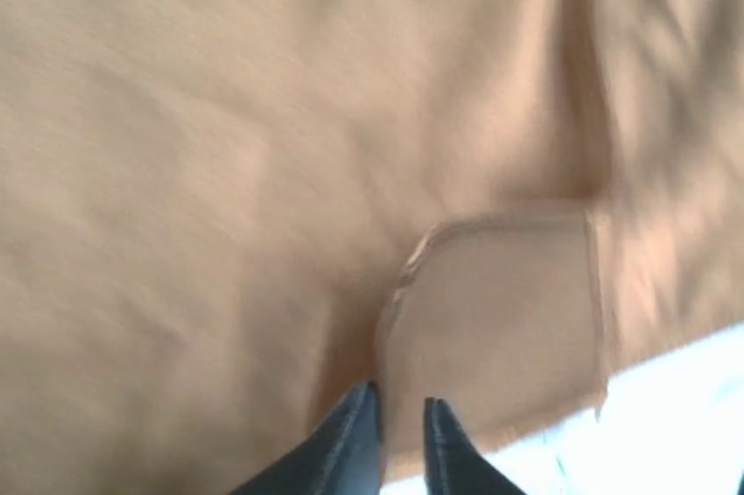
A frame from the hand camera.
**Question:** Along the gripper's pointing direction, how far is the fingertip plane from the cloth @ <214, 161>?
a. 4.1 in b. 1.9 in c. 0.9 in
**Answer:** b

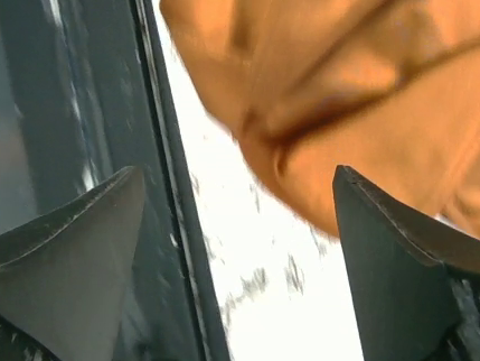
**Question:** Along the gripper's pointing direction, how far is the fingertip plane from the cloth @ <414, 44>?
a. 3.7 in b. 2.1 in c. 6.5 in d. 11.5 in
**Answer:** a

